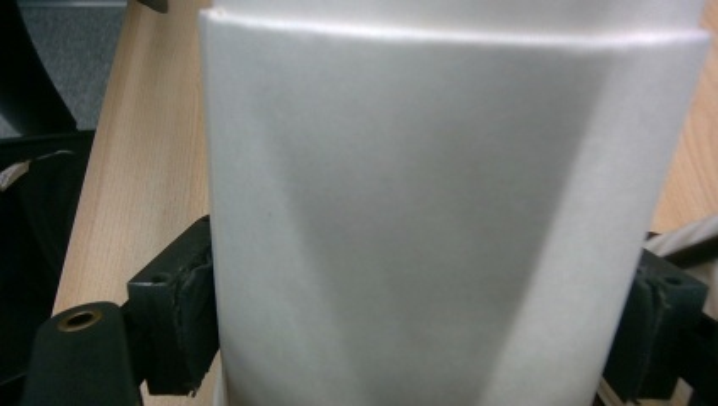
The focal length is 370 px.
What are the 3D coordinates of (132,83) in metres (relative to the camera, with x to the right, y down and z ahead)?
(-0.130, -0.069, 0.211)

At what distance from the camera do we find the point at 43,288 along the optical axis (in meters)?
0.246

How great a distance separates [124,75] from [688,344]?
0.264 m

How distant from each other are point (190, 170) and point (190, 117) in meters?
0.034

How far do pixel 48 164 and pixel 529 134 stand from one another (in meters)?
0.410

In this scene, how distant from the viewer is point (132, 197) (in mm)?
182

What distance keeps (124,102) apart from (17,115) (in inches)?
10.97

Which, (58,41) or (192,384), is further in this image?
(58,41)

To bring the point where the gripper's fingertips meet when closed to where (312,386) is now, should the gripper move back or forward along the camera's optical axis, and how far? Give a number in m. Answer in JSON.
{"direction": "back", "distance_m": 0.054}

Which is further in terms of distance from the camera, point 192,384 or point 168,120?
point 168,120

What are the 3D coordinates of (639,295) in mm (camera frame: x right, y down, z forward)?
(49, 16, 64)

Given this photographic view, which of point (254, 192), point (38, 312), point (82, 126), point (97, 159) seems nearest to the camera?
point (254, 192)

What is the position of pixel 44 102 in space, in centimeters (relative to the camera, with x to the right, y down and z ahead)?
(-32.5, -10.4, 37.9)

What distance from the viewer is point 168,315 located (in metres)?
0.063

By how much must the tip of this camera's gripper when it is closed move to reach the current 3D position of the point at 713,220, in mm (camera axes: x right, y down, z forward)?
(110, 0, 10)

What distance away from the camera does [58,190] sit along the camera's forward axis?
300 mm

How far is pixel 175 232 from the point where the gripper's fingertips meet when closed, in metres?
0.116

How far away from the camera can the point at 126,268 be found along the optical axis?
16.7 cm

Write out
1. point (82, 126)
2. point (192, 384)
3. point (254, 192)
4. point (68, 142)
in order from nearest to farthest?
1. point (254, 192)
2. point (192, 384)
3. point (68, 142)
4. point (82, 126)

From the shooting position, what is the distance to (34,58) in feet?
1.177

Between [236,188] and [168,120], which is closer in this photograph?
[236,188]

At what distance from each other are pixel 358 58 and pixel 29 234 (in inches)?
13.07

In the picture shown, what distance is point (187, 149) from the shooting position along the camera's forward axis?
19.5cm

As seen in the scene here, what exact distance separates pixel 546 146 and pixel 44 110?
49.6 cm

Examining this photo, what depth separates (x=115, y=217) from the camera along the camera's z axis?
17.6cm

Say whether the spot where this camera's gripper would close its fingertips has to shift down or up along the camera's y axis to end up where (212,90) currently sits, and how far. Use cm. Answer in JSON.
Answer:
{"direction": "up", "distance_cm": 2.2}

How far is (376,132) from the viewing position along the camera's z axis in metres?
0.041
